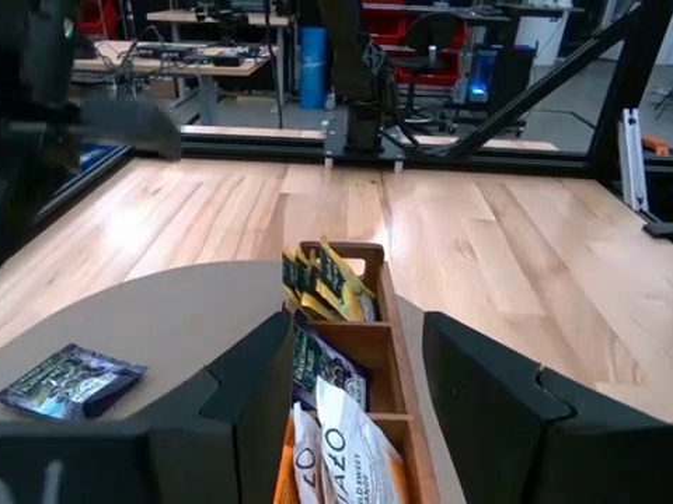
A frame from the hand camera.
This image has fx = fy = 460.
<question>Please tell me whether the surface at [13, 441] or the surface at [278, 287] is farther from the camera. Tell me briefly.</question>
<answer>The surface at [278, 287] sits farther back.</answer>
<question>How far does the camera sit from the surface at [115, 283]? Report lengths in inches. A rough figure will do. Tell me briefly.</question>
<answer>The surface at [115, 283] sits about 16 inches away.</answer>
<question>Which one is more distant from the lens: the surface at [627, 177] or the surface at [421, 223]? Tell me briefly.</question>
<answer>The surface at [627, 177], by depth.</answer>
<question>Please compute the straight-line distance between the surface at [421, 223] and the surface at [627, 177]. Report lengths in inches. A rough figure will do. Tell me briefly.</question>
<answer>Around 12 inches, point to point.</answer>
